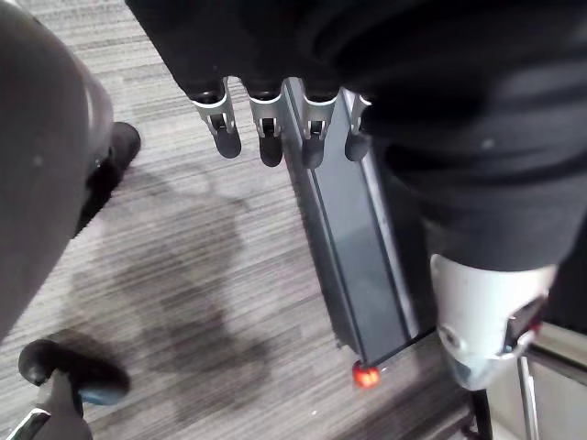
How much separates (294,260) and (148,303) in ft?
1.029

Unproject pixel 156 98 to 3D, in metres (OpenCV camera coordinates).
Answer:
(-0.272, -0.243, 0.523)

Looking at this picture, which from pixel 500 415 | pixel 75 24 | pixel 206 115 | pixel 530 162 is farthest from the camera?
pixel 500 415

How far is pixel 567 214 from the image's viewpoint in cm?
6.1

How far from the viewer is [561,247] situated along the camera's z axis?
6.7cm

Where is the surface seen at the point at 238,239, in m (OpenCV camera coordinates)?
(-0.138, 0.025, 0.602)

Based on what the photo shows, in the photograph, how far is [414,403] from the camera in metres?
0.789

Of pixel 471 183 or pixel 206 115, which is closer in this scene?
pixel 471 183

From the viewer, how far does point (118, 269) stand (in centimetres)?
53.4

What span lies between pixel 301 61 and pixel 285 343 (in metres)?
0.656

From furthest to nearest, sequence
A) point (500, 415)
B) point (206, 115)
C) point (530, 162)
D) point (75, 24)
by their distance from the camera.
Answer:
1. point (500, 415)
2. point (75, 24)
3. point (206, 115)
4. point (530, 162)

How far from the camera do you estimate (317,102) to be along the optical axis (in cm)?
12.0

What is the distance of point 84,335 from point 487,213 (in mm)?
675

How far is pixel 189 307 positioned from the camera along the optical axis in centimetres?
58.1

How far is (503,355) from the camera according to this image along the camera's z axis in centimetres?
9.3

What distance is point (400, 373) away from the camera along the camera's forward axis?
2.514ft

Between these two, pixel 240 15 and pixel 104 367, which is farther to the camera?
pixel 104 367

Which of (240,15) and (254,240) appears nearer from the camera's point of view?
(240,15)

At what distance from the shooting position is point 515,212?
0.060 meters

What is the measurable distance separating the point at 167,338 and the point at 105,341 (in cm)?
10.8

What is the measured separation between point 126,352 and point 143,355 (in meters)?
0.032

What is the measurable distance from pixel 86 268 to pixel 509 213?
64.1 cm

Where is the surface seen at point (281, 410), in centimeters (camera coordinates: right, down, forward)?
(-4.9, 43.3, 66.3)
